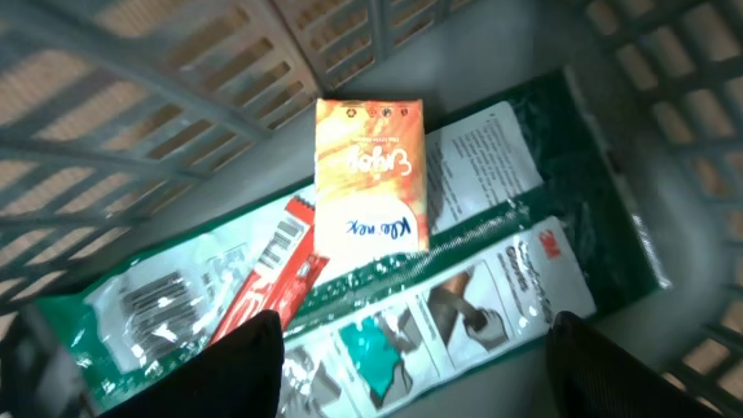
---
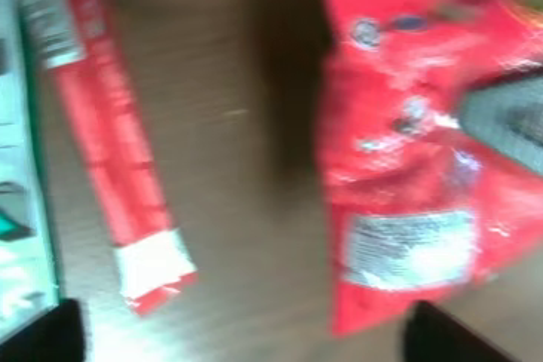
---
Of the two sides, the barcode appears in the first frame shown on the left.
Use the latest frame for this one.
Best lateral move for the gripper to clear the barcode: right.
